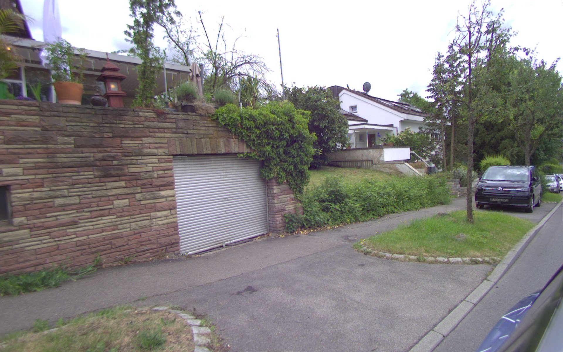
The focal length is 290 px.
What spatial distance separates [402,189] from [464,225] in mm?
5002

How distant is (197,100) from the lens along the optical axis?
604 centimetres

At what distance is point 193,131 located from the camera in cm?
582

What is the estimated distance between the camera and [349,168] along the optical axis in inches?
694

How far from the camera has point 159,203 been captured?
527 centimetres

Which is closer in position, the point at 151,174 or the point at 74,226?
the point at 74,226

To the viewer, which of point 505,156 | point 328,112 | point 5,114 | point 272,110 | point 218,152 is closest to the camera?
point 5,114

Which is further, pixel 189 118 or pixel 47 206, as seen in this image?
pixel 189 118

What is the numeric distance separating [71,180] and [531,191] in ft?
47.8

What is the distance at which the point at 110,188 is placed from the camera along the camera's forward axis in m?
4.76

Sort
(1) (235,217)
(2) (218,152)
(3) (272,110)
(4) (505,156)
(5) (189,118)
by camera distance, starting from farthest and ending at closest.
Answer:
(4) (505,156) > (3) (272,110) > (1) (235,217) > (2) (218,152) > (5) (189,118)

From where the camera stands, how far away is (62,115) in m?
4.38

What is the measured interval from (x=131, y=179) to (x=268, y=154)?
3158 mm

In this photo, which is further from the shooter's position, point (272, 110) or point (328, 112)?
point (328, 112)

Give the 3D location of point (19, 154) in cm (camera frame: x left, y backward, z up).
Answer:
(357, -403, 25)

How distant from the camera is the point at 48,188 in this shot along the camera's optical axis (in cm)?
421

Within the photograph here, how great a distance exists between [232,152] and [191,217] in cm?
162

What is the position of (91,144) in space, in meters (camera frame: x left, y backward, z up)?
(2.94, -4.60, 0.43)

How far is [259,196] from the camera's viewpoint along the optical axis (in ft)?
23.9

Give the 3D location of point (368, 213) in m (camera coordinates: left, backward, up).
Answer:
(-3.04, -9.80, -1.32)

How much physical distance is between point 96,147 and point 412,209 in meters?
10.7

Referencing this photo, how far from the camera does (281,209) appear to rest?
7300 mm

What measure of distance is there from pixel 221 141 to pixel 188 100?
1.05m
